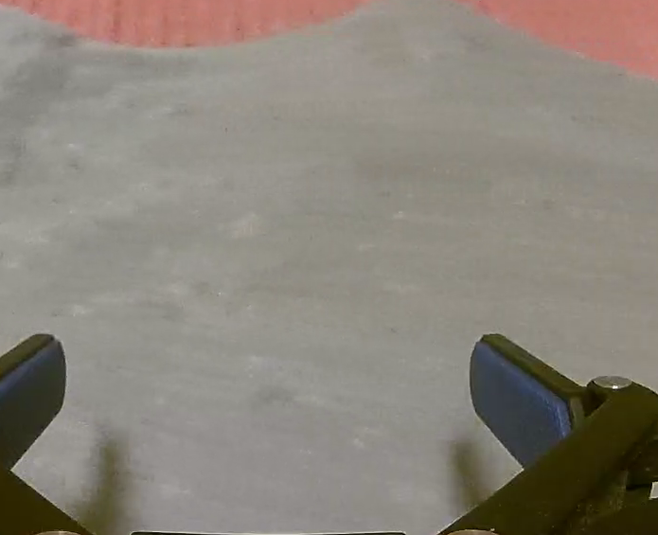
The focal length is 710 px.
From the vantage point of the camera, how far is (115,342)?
0.207 metres

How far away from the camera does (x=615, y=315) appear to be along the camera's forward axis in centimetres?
22.6

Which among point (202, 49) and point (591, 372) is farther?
point (202, 49)

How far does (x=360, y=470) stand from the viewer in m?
0.195

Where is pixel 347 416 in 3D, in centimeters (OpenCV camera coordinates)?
(0.6, 4.3, 20.4)

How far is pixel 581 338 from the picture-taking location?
0.220 meters

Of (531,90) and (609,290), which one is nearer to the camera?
(609,290)

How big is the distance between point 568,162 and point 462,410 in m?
0.115

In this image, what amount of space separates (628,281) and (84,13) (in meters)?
0.274

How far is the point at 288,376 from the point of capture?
20.9cm

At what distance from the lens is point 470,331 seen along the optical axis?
8.66 inches

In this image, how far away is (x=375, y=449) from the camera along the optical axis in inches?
7.83

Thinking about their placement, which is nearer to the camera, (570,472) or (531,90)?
(570,472)

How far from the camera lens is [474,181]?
25.2cm

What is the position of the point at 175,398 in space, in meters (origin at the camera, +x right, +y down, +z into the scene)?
(-0.044, 0.039, 0.201)

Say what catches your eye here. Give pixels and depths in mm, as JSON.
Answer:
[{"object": "grey pants", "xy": [262, 209], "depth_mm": 237}]

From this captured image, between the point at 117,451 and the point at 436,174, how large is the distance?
143 mm

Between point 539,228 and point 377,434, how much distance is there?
0.096 meters
